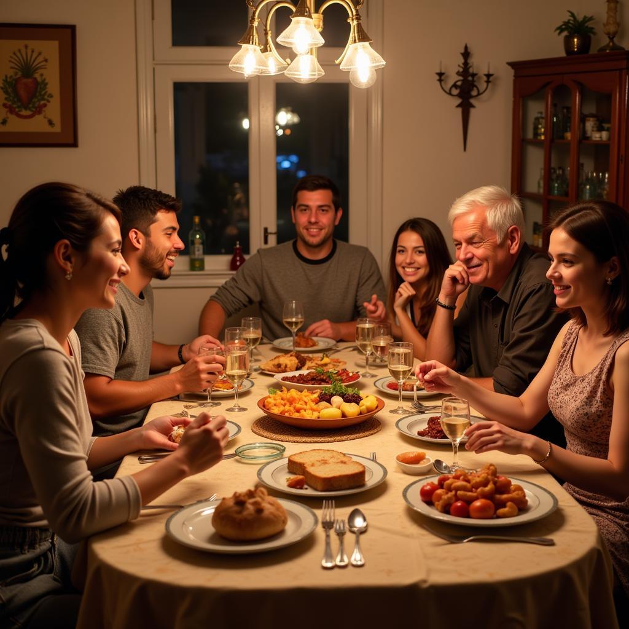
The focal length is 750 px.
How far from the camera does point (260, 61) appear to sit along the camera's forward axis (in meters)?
2.59

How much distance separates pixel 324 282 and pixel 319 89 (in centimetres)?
138

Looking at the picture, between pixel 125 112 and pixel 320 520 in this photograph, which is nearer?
pixel 320 520

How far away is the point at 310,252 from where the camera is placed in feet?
12.8

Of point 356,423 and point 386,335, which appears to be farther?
point 386,335

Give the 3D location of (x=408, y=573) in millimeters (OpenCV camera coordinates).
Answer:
(154, 422, 1229)

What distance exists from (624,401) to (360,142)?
309cm

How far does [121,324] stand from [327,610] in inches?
57.5

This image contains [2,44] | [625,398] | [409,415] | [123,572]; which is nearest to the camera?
[123,572]

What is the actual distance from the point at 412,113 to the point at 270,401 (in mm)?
2858

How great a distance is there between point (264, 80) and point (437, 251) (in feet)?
5.55

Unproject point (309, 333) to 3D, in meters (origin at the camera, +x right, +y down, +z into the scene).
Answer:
(-0.02, 0.08, 3.31)

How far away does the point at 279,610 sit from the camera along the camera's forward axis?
119 cm

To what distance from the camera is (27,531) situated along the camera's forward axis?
1546 millimetres

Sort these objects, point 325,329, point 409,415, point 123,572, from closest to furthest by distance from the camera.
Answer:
1. point 123,572
2. point 409,415
3. point 325,329

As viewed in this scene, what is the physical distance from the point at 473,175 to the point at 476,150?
150 millimetres

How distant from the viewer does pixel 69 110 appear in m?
4.28

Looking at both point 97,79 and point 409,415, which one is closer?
point 409,415

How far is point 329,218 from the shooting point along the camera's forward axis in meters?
3.83

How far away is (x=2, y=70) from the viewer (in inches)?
165

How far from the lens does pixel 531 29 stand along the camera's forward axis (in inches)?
175

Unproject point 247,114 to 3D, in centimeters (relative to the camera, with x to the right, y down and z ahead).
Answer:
(-40, -120, 452)

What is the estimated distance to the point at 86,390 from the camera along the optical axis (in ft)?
7.55
